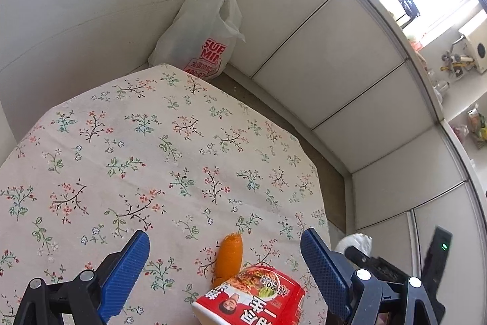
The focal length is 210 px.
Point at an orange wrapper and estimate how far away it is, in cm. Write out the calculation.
Position in the image: (229, 256)
Opposite edges: (216, 258), (242, 261)
Size in the image = √((242 − 216)² + (261 − 258)²) = 26 px
Actual size ≈ 3.4 cm
Depth = focal length × actual size ÷ size in the image = 210 × 3.4 ÷ 26 = 27.5 cm
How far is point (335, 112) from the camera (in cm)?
84.4
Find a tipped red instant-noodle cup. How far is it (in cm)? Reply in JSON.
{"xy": [255, 307], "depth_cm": 17.4}
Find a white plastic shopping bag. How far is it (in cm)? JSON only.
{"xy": [202, 33], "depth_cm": 56.5}
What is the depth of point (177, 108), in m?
0.339
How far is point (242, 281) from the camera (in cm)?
19.9
